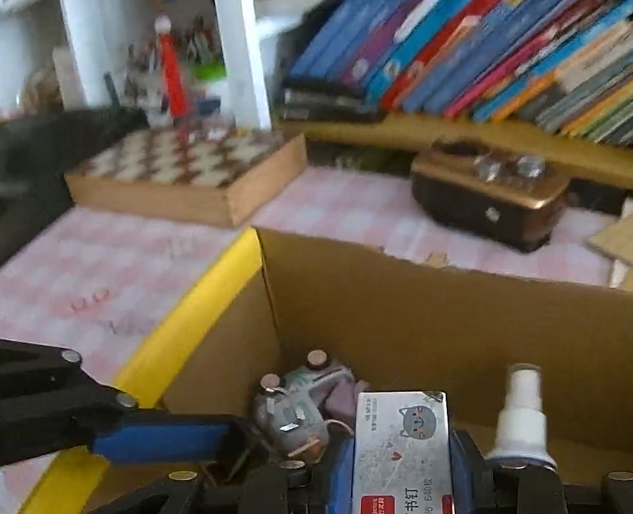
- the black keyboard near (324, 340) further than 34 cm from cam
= not in view
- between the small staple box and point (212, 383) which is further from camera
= point (212, 383)
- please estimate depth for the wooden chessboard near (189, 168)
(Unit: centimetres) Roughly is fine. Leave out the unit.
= 53
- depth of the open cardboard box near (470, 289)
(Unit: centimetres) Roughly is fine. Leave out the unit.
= 22
